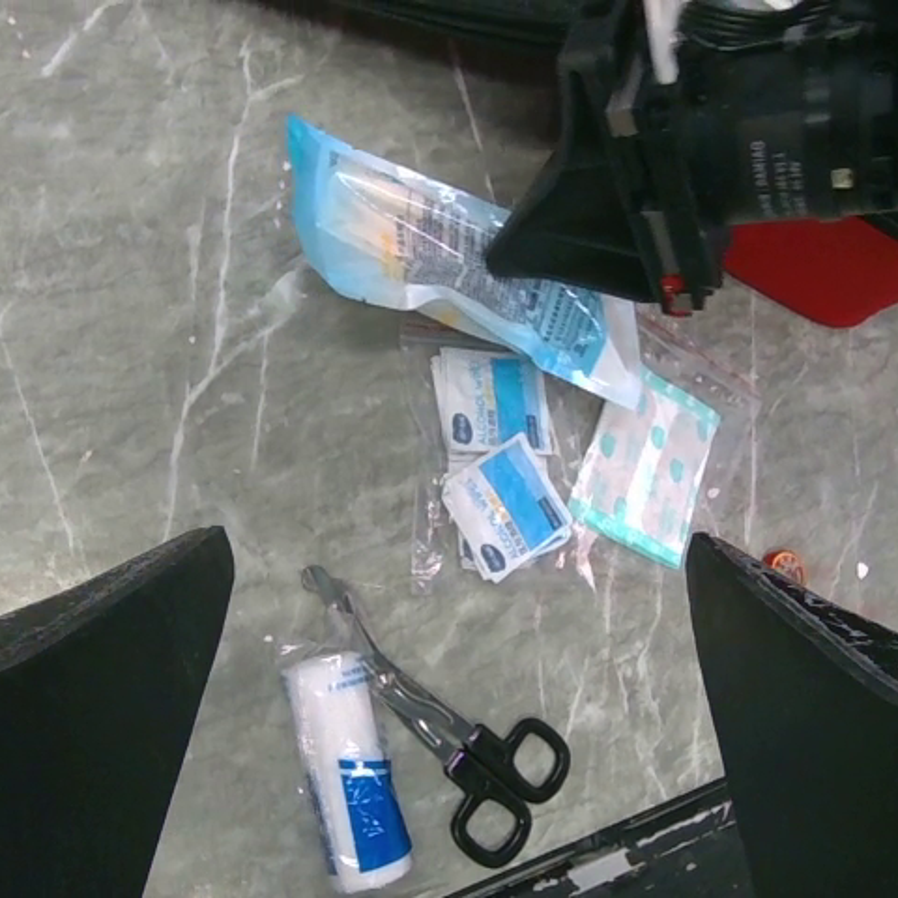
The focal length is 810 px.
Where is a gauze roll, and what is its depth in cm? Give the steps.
Position in the image: (343, 762)
Opposite edges: (308, 781), (388, 762)
Size in the image = sqrt((388 - 308)^2 + (781 - 762)^2) = 82 px
Actual size: about 2.9 cm
Depth = focal length * actual size / size in the image = 810 * 2.9 / 82 = 28.6 cm
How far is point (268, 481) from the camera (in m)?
0.332
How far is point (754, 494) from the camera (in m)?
0.431
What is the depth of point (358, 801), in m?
0.290
